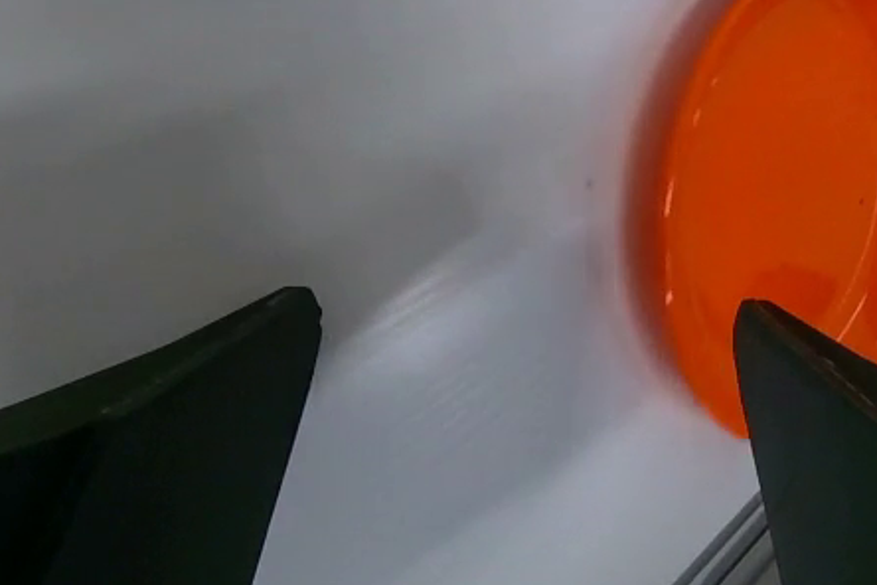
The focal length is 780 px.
Does the hand's line of travel pass the orange plate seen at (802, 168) at a distance of 4.2 cm or less?
no
The orange plate — how far ahead of the fingertips along the approach axis? A rough figure will do. Tell me briefly.
Approximately 9 cm.
